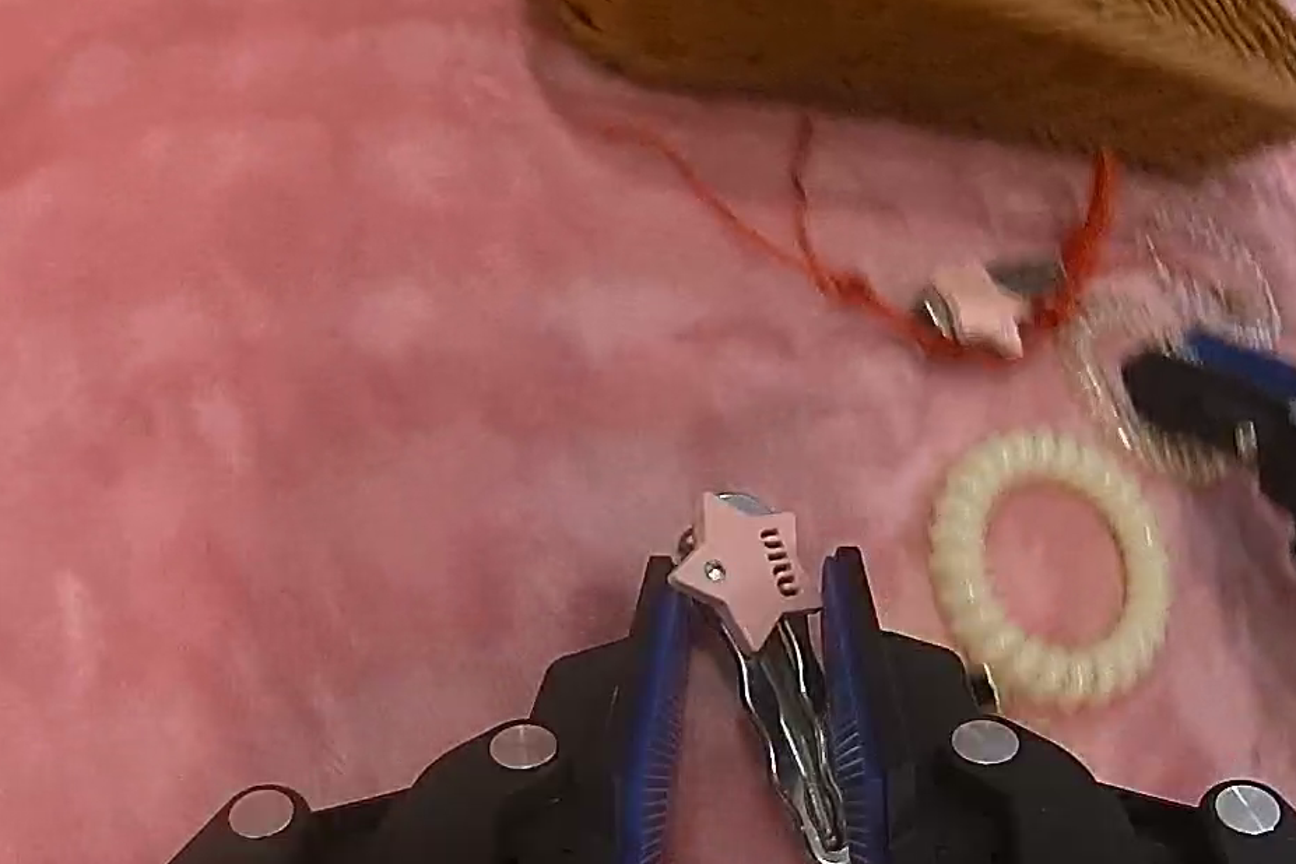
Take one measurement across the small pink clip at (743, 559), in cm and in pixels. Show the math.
Real span ≈ 2.0 cm
Endpoints: (699, 513), (794, 613)
Span in the image = sqrt((794 - 699)^2 + (613 - 513)^2) = 138 px
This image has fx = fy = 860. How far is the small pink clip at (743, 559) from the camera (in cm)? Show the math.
Distance = focal length * real span / span in the image = 860 * 2.0 / 138 = 12.5 cm
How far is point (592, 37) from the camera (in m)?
0.176
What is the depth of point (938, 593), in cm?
14.1
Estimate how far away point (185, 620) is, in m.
0.091
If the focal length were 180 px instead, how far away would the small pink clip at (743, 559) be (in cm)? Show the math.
Distance = focal length * real span / span in the image = 180 * 2.0 / 138 = 2.6 cm
